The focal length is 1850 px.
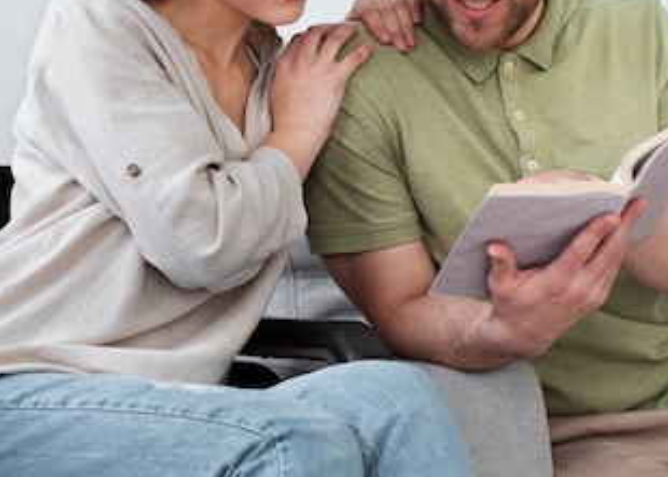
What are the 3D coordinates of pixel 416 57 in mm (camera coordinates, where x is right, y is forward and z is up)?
(96, 2130, 209)

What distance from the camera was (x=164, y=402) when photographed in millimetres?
1622

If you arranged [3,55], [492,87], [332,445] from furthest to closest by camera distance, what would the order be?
[3,55] > [492,87] > [332,445]

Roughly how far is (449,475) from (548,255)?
327mm

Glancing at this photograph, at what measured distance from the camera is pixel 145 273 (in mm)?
1801

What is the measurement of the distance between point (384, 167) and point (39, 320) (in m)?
0.47

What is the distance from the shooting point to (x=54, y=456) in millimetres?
1646

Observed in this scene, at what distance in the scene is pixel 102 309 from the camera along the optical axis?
1.78 meters

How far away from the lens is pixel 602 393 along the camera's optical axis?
207 centimetres

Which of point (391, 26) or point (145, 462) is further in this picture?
point (391, 26)

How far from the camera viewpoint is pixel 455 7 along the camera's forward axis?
82.0 inches

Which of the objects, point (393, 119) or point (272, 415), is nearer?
point (272, 415)

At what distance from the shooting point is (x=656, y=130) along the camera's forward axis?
2113mm

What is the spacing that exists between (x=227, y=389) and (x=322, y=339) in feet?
1.10

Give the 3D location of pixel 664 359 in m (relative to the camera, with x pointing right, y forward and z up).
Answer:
(0.37, 2.10, -0.14)

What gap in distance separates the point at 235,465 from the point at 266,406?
2.5 inches

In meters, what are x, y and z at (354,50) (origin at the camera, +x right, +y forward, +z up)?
(0.02, 2.10, 0.21)

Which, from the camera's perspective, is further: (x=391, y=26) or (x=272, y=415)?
(x=391, y=26)

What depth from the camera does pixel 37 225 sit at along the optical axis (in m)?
1.82

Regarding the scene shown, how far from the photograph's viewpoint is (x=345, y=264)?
209 cm

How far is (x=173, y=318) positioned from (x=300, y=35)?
43cm

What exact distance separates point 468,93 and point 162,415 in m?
0.68

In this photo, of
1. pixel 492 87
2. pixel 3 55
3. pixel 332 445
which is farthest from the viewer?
pixel 3 55
